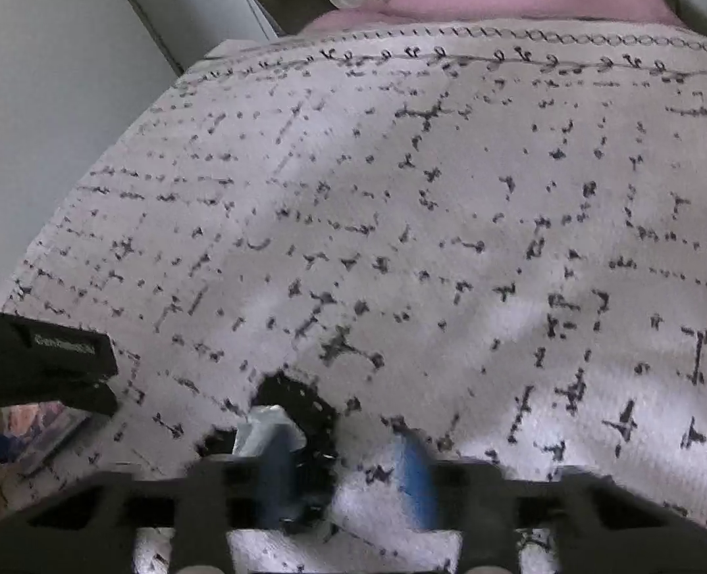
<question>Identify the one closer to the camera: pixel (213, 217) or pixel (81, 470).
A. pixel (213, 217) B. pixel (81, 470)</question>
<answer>B</answer>
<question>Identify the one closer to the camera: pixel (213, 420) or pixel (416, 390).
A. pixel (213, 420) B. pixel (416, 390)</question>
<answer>B</answer>
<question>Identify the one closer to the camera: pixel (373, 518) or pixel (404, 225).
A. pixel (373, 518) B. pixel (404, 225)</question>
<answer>A</answer>
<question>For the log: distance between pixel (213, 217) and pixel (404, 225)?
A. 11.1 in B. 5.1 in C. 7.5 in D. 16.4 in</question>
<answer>B</answer>
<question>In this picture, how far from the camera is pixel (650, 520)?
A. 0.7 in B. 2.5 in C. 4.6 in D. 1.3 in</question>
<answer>B</answer>
